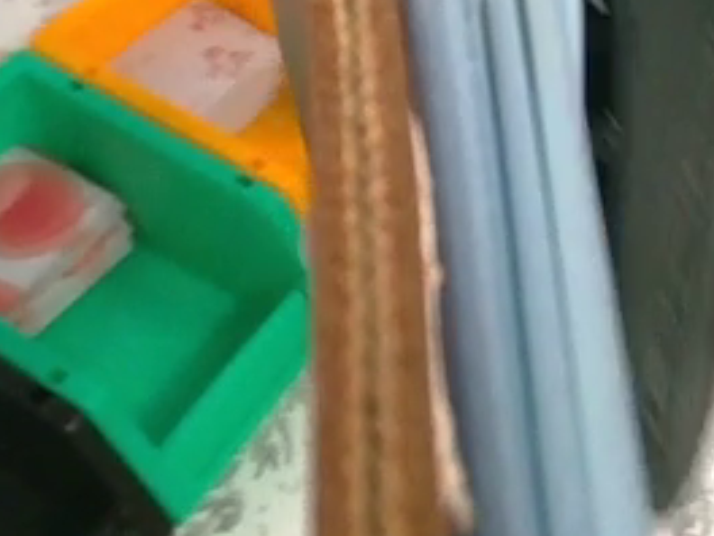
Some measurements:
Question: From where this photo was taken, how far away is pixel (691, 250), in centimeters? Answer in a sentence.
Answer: From the viewpoint of this photo, pixel (691, 250) is 8.8 cm away.

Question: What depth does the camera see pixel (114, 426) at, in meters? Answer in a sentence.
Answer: The camera sees pixel (114, 426) at a depth of 0.433 m.

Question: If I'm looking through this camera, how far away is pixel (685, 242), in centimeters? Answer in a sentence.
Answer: In this image, the depth of pixel (685, 242) is roughly 8.8 cm.

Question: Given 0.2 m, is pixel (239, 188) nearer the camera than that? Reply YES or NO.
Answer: NO

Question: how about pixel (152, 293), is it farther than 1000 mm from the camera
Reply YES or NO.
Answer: NO

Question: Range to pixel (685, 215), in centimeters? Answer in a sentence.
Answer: The camera is separated from pixel (685, 215) by 8.8 cm.

